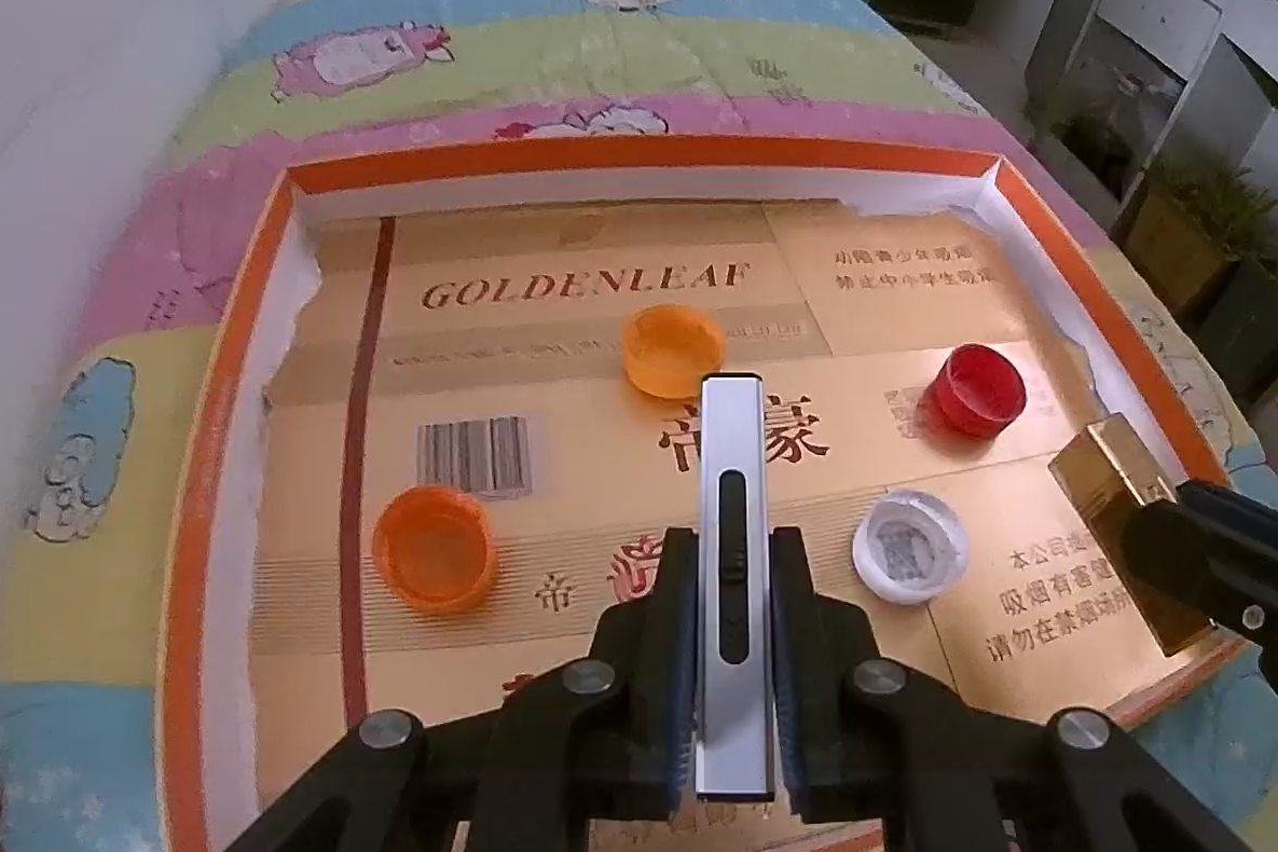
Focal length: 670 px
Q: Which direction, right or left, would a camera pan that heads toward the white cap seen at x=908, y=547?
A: right
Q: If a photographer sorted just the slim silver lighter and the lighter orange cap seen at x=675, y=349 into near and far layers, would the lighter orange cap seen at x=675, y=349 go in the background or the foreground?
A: the background
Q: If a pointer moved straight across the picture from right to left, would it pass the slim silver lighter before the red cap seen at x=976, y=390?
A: no
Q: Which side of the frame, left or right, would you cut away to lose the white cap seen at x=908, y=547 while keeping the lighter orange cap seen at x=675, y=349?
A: right
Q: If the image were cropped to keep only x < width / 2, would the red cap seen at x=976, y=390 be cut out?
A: yes
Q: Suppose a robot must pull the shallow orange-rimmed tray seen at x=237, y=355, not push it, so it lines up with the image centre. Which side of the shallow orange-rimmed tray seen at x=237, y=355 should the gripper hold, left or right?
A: right
